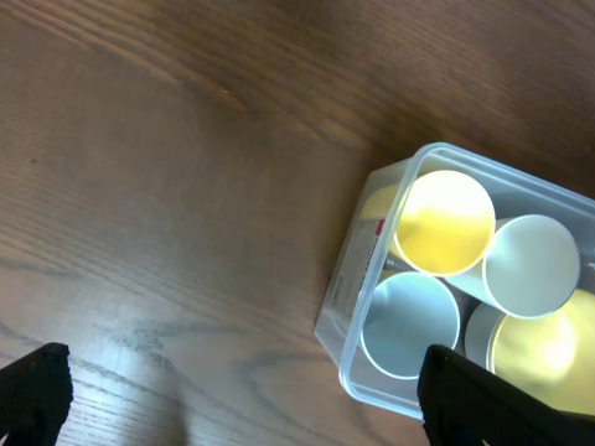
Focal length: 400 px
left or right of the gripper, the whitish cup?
Right.
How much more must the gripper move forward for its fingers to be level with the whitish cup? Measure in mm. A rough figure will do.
~183 millimeters.
